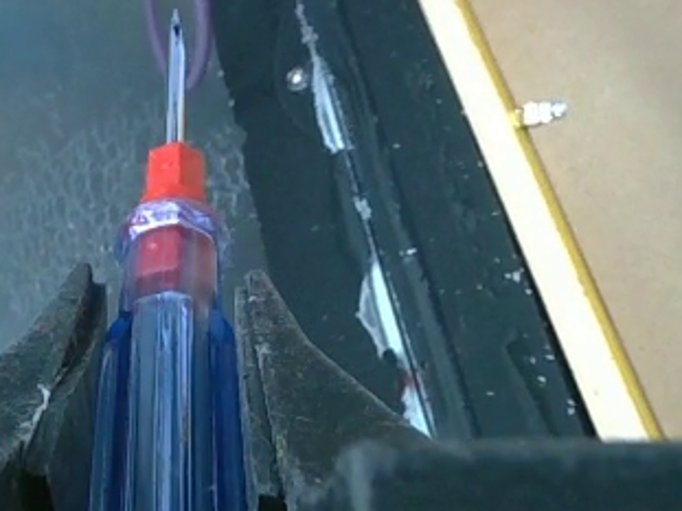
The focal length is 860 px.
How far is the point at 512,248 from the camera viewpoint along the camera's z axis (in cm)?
34.8

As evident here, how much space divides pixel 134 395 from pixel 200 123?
0.381 m

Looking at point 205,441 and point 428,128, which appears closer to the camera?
point 205,441

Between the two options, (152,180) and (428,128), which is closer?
(152,180)

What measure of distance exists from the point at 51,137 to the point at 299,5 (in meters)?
0.238

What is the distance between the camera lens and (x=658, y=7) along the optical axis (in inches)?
12.27

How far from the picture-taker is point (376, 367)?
37.9cm

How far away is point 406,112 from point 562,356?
0.415 ft

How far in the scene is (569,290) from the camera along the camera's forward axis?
1.018 ft

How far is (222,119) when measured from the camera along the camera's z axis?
46.6 centimetres

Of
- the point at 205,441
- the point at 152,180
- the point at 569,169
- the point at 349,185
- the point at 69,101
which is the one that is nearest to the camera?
the point at 205,441

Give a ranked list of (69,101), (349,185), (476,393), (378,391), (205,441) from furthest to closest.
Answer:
(69,101), (349,185), (378,391), (476,393), (205,441)

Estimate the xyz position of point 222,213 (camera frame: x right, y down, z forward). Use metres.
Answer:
(-0.064, -0.022, 0.456)

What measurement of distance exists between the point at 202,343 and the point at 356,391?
37mm

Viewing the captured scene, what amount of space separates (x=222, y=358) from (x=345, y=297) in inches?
10.77

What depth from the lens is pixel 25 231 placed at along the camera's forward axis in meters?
0.589

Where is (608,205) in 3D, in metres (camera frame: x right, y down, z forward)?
(0.092, -0.018, 0.315)

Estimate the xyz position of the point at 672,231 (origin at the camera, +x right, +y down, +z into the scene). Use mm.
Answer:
(108, -9, 300)

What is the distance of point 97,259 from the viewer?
0.526m

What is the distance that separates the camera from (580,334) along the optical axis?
306mm

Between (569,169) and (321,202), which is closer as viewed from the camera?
(569,169)

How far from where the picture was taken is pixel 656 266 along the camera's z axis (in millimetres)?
303

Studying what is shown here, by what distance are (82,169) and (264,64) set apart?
0.172m
